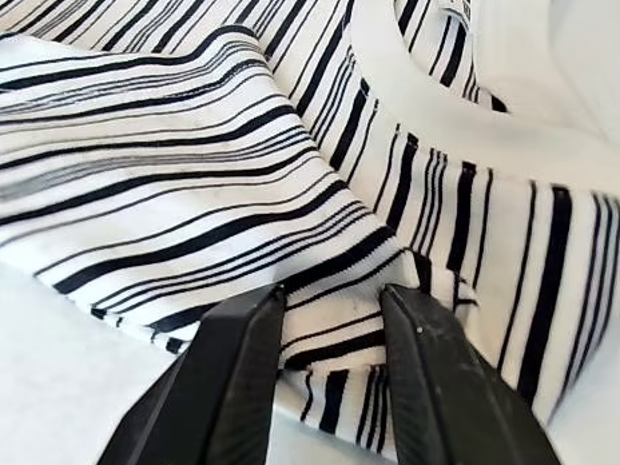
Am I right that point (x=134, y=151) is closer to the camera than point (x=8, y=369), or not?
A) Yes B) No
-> B
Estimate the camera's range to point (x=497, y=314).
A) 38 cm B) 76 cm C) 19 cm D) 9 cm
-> D
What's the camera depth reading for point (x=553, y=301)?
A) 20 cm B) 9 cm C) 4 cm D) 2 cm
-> B
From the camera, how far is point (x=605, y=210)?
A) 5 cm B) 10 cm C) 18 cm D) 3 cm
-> B
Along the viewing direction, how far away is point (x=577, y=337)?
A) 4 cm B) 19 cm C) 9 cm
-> C
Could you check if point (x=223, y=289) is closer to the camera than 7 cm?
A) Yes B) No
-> B
